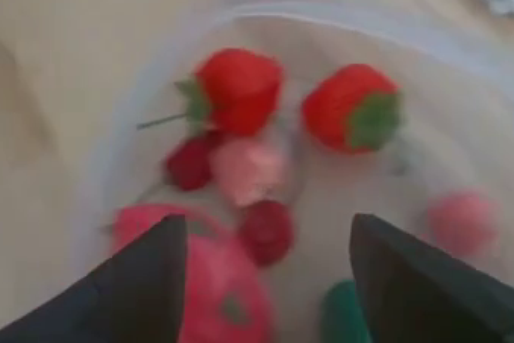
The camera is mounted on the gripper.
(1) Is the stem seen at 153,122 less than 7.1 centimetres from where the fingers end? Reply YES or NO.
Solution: NO
